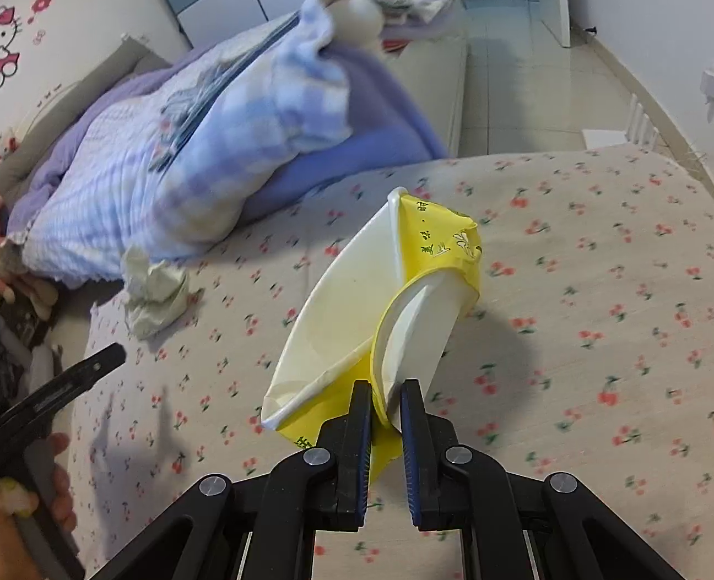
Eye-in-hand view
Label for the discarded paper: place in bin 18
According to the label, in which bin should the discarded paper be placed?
Bin 18

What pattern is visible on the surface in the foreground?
The surface is pale with a pattern of small red cherries or flowers and green leaves.

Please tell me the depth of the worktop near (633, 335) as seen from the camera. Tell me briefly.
Looks like 157 mm.

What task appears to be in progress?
Crumpled, discarded items appear to be in the process of being picked up from the covered surface.

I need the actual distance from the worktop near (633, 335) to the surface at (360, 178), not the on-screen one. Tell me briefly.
Roughly 237 mm.

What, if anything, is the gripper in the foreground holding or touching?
The gripper's jaws are at the edge of a crumpled yellow and white paper item resembling a flattened cup.

